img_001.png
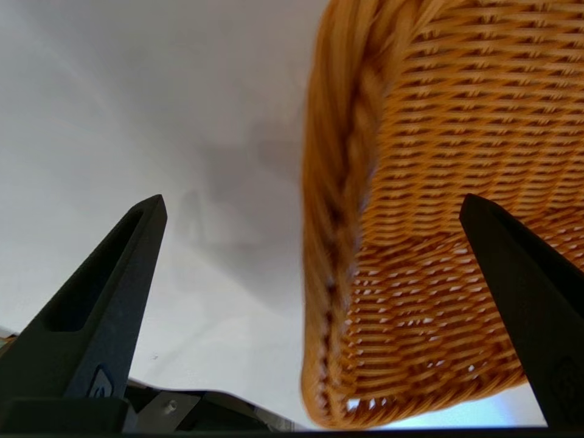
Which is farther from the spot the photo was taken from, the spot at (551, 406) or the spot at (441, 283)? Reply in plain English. Ranking the spot at (551, 406) and the spot at (441, 283) by depth, the farther comes out as the spot at (441, 283).
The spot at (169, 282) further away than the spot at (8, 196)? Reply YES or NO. YES
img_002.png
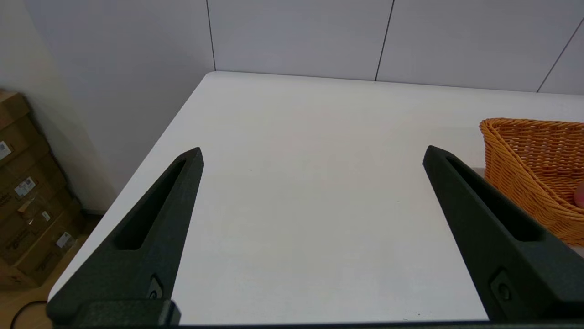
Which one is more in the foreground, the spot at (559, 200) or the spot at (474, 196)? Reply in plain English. Of the spot at (559, 200) and the spot at (474, 196), the lower depth value goes to the spot at (474, 196).
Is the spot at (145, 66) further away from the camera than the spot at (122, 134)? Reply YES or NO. NO
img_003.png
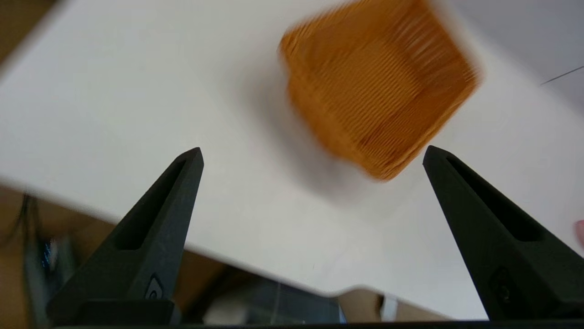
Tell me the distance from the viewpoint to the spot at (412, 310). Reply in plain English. The range from the camera to the spot at (412, 310) is 15.9 inches.
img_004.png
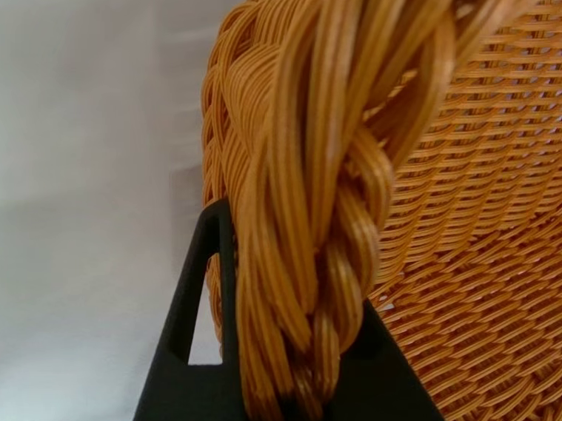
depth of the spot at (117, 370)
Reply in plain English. Measured from the camera, the spot at (117, 370) is 7.2 inches away.
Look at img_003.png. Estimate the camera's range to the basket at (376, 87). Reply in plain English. The scene depth at the basket at (376, 87) is 17.0 inches.
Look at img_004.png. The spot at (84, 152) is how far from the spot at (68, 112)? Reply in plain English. The spot at (68, 112) and the spot at (84, 152) sit about 0.5 inches from each other.
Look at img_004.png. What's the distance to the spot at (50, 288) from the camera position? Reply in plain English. Looking through the camera, the spot at (50, 288) is about 5.9 inches away.
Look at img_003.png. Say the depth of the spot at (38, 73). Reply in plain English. Measured from the camera, the spot at (38, 73) is 10.4 inches away.
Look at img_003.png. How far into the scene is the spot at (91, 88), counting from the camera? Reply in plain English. The camera is separated from the spot at (91, 88) by 11.1 inches.
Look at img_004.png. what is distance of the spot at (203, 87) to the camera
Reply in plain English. The distance from the camera to the spot at (203, 87) is 6.0 inches.
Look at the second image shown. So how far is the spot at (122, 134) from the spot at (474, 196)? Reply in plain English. Straight-line distance, the spot at (122, 134) to the spot at (474, 196): 37.8 inches.
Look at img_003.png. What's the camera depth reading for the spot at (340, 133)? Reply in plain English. The camera's distance to the spot at (340, 133) comes out to 12.3 inches.
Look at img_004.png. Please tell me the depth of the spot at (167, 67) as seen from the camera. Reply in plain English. The scene depth at the spot at (167, 67) is 5.7 inches.
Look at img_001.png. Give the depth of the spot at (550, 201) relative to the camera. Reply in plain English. The camera's distance to the spot at (550, 201) comes out to 9.6 inches.
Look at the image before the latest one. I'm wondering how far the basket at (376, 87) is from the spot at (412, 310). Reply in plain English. The distance separating the spot at (412, 310) and the basket at (376, 87) is roughly 12.5 inches.
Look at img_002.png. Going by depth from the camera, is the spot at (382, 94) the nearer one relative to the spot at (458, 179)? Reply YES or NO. NO
